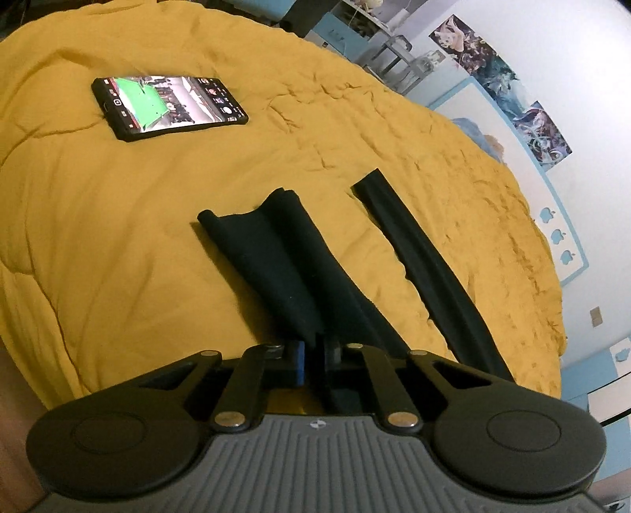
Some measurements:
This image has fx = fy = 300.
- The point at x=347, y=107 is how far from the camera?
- I'd say 20.6 in.
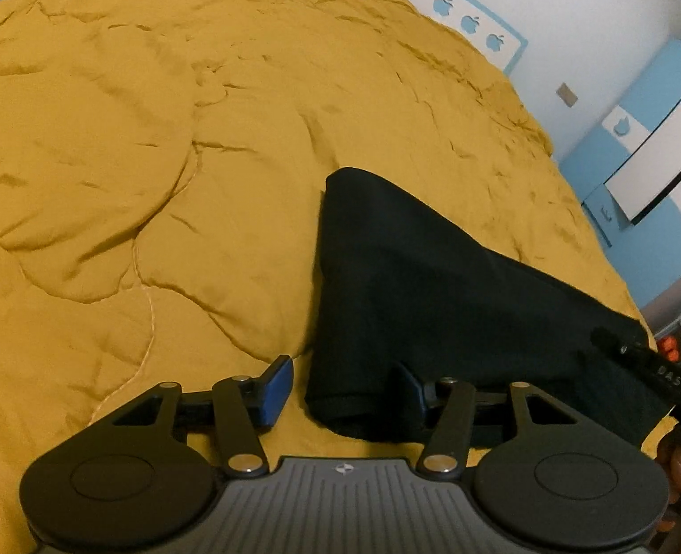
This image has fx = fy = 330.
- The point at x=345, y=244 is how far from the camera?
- I'd say 7.1 in.
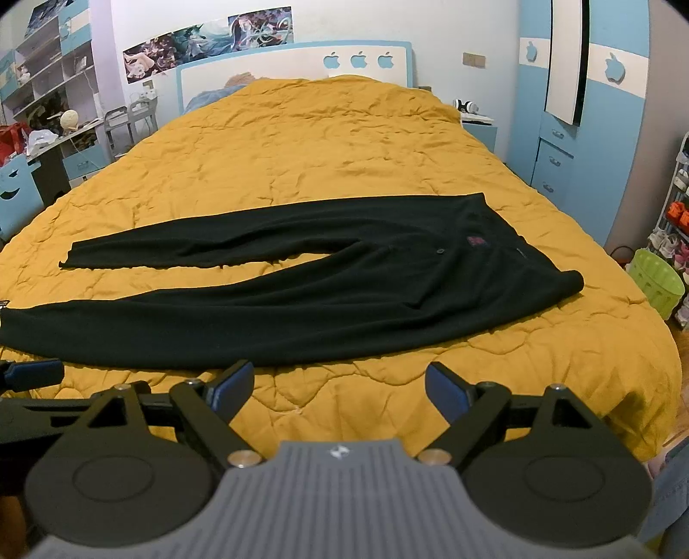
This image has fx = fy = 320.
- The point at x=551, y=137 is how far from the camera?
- I'd say 65.8 in.
